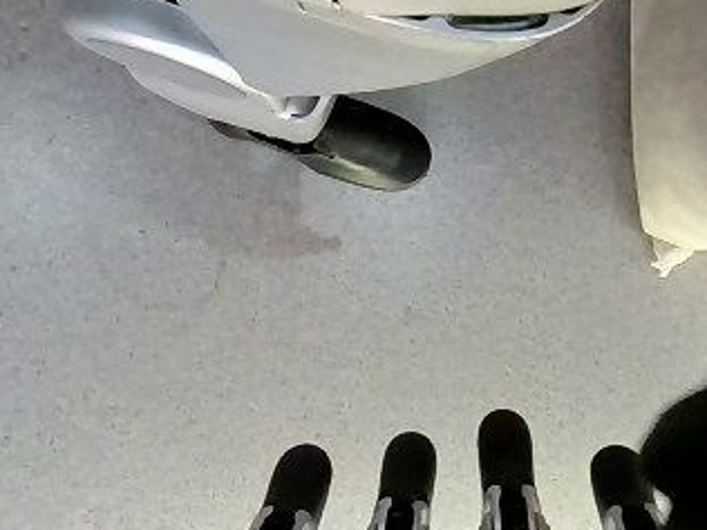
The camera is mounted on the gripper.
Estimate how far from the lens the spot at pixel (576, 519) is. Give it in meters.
about 0.616 m
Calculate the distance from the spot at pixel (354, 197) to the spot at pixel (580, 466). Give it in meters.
about 0.322 m
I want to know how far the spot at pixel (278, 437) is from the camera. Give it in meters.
about 0.607 m
